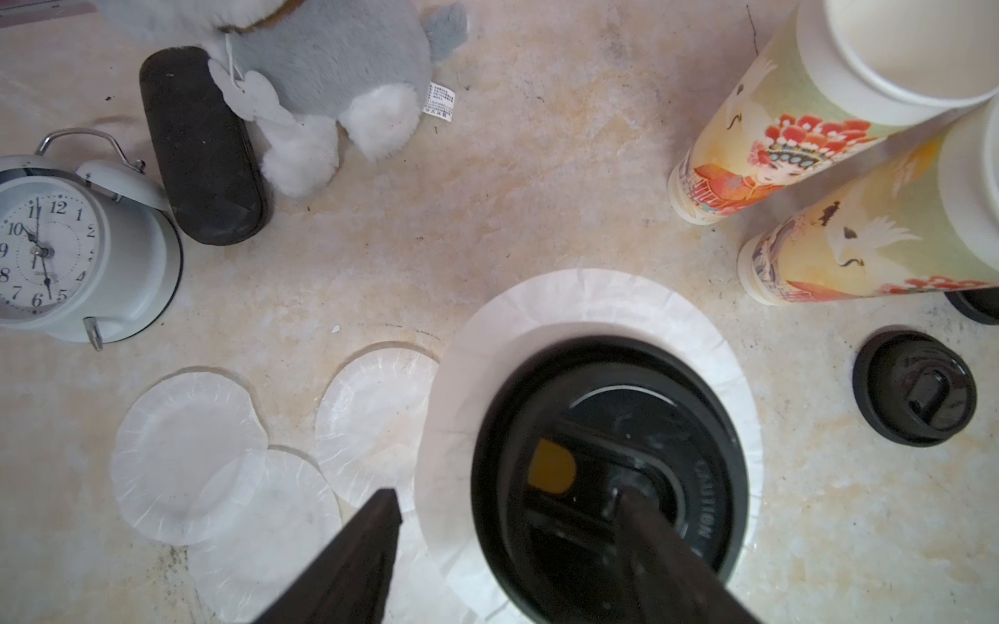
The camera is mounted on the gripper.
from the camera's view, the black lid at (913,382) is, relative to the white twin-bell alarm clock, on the right.
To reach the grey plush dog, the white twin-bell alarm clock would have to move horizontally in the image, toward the right.
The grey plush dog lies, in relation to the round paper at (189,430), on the right side of it in the image.
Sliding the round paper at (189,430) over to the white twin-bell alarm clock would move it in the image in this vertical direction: up.
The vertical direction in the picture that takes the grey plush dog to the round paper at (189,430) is down.
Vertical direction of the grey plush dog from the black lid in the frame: up
